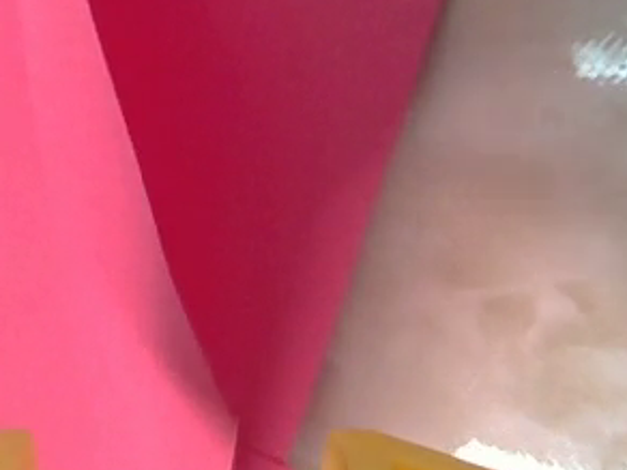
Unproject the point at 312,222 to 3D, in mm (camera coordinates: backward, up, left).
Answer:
(-147, 2, 1)

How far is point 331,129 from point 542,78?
1.38 inches

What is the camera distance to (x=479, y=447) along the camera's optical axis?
141 mm

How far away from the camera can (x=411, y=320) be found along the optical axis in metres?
0.143

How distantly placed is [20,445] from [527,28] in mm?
84

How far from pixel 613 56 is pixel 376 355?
63 millimetres

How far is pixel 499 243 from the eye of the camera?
0.426 feet

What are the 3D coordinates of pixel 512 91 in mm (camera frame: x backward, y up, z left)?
(-122, 20, -27)

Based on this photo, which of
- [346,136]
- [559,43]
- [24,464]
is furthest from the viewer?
[346,136]

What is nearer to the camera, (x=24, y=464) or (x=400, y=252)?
(x=24, y=464)

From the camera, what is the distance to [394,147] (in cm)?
13.7

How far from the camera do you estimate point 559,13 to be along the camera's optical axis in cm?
11.5

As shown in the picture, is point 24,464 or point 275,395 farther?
point 275,395

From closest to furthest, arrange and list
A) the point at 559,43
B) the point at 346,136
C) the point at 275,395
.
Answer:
the point at 559,43, the point at 346,136, the point at 275,395

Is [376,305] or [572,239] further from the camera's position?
[376,305]

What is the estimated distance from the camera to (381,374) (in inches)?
5.90

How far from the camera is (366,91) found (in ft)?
0.444

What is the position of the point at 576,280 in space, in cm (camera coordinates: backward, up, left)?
(-12.4, -0.6, -3.5)

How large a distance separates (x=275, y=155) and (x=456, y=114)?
0.033 m

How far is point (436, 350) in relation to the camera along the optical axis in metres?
0.141

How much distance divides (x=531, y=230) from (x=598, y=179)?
0.48 inches

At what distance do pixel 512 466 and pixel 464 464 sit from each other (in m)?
0.057

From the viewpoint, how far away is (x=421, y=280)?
0.140 meters
